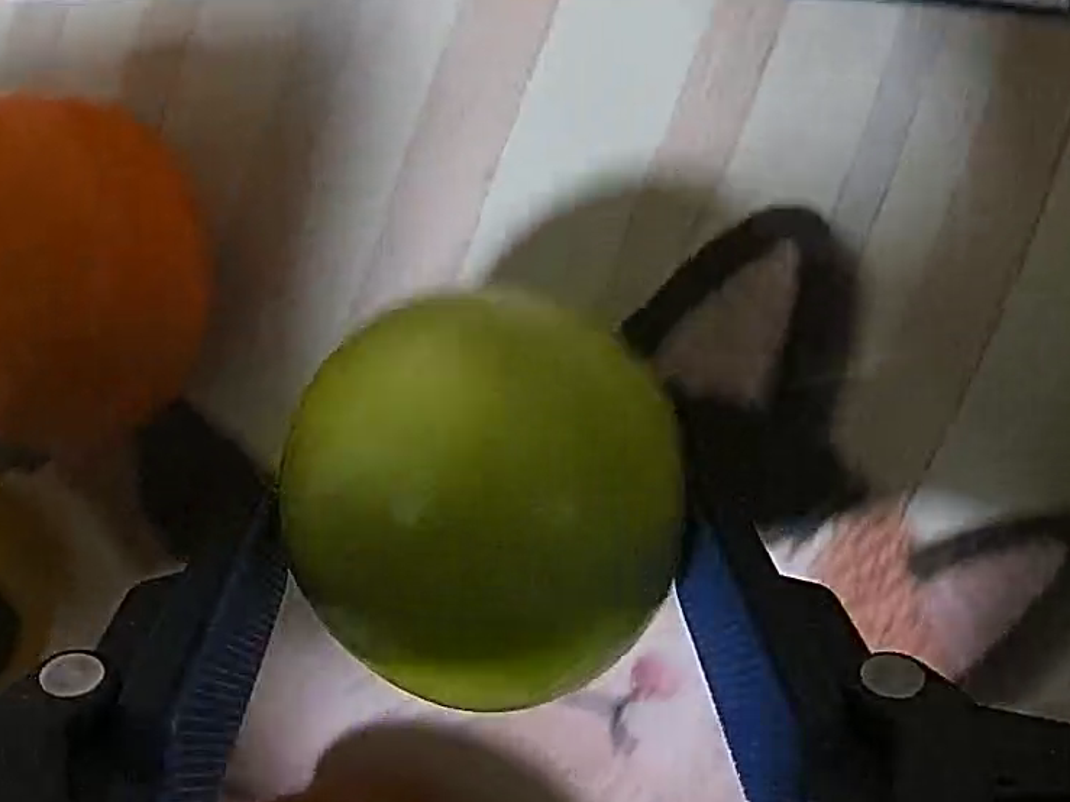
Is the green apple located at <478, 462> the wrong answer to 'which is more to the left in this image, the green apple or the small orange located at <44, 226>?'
yes
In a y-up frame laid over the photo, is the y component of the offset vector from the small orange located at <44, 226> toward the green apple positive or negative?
negative
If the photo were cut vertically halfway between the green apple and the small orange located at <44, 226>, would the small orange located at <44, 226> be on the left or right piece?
left
